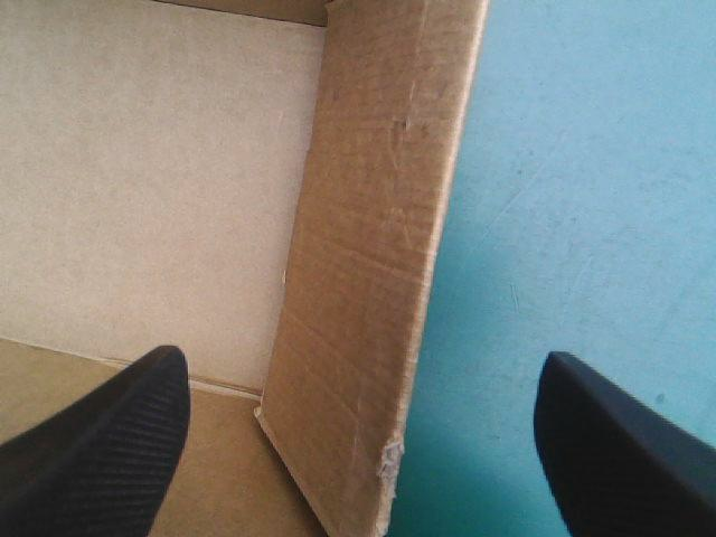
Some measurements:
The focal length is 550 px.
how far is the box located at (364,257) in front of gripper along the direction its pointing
~2in
